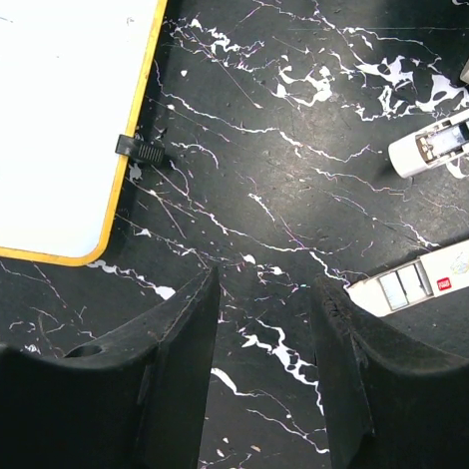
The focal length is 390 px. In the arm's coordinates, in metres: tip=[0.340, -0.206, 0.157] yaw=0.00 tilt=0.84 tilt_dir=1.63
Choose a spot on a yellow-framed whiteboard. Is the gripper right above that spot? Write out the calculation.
Yellow-framed whiteboard: at (53, 67)
Spot straight below the gripper: (279, 252)
Gap right in the picture: about -0.137 m
Gap up in the picture: about 0.118 m
Picture right, in the arm's axes = (cos(yaw), sin(yaw)) = (cos(0.00), sin(0.00)) = (1.000, 0.000)
Picture up, in the arm's axes = (-sin(yaw), cos(yaw)) = (0.000, 1.000)
Move = gap right * picture right + gap up * picture up = -0.137 * (1.000, 0.000) + 0.118 * (0.000, 1.000) = (-0.137, 0.118) m
Goal = tip + move = (0.340, -0.206) + (-0.137, 0.118) = (0.203, -0.088) m
Distance to move = sqrt((-0.137)^2 + 0.118^2) = 0.181 m
Lined up (within 0.02 m)? 0.181 >= 0.02, so no
